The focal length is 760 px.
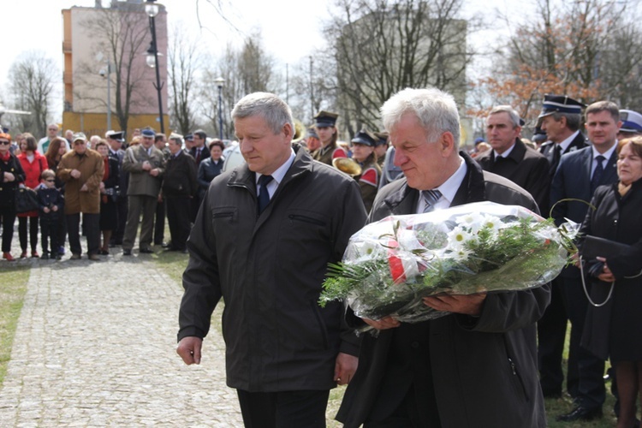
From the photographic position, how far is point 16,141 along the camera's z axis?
2139cm

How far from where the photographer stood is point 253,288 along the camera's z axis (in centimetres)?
364

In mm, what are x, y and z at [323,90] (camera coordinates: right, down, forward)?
(144, -5945, 36375)

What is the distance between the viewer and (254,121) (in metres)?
3.65

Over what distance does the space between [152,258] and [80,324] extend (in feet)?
18.9

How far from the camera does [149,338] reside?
8.02 m

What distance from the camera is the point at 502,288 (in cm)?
254

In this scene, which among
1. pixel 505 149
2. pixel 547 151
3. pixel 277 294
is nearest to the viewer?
pixel 277 294

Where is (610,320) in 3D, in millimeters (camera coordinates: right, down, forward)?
(2042, 751, 5332)

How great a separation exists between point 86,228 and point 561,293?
387 inches

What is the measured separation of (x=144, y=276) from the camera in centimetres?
1210

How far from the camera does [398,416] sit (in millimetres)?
3051

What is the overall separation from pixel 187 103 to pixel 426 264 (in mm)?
55022

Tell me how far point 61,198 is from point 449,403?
1184 centimetres

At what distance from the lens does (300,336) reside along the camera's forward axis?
11.8 feet

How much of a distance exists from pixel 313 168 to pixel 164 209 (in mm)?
12777

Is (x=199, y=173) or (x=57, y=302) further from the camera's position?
(x=199, y=173)

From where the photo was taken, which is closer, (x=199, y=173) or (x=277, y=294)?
(x=277, y=294)

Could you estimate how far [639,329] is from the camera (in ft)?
17.0

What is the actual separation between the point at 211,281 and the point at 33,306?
648cm

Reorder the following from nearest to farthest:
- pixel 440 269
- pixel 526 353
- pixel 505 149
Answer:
pixel 440 269
pixel 526 353
pixel 505 149

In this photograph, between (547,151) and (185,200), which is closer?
(547,151)

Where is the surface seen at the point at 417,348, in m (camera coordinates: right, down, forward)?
(0.38, 0.53, 2.95)
